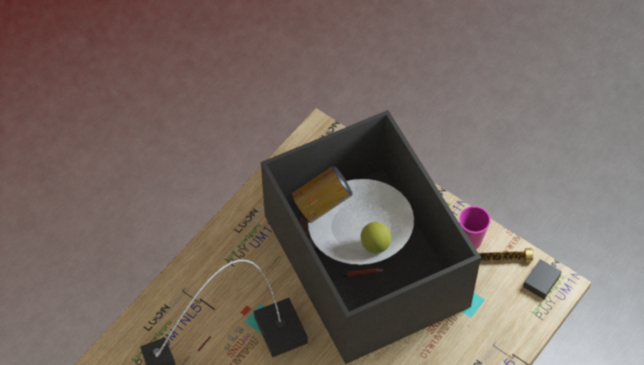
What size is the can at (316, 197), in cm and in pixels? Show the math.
Real span ≈ 11.2 cm
Endpoints: (298, 210), (344, 179)
Span in pixels = sqrt((344 - 298)^2 + (210 - 179)^2) = 55 px
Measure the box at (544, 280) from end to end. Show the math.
Real span ≈ 5.8 cm
Endpoints: (531, 271), (553, 287)
Span in pixels = sqrt((553 - 531)^2 + (287 - 271)^2) = 27 px
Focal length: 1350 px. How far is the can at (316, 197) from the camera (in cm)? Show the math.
Depth = focal length * real span / span in pixels = 1350 * 11.2 / 55 = 274.9 cm
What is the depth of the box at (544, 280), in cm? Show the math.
Depth = focal length * real span / span in pixels = 1350 * 5.8 / 27 = 290.0 cm
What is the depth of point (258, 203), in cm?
301.6
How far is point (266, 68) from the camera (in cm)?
398.1
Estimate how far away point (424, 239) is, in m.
2.96
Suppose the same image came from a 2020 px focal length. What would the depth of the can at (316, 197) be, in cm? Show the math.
Depth = focal length * real span / span in pixels = 2020 * 11.2 / 55 = 411.3 cm
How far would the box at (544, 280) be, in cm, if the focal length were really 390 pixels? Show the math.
Depth = focal length * real span / span in pixels = 390 * 5.8 / 27 = 83.8 cm
